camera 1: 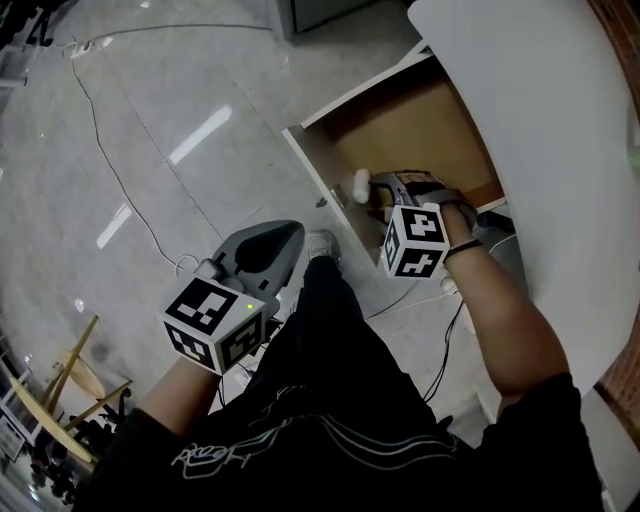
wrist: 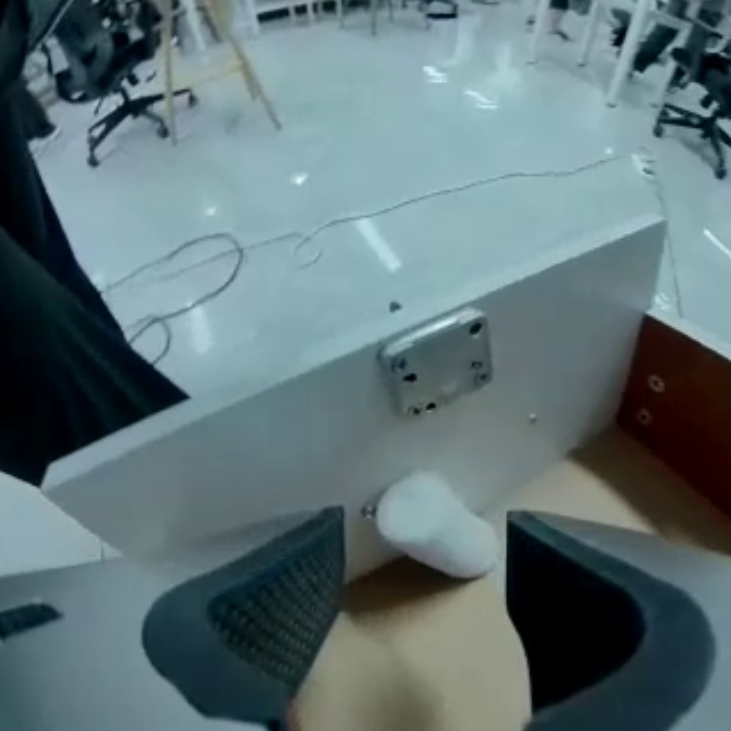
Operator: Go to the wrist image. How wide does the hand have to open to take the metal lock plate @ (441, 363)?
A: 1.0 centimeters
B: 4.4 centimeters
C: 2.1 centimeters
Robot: B: 4.4 centimeters
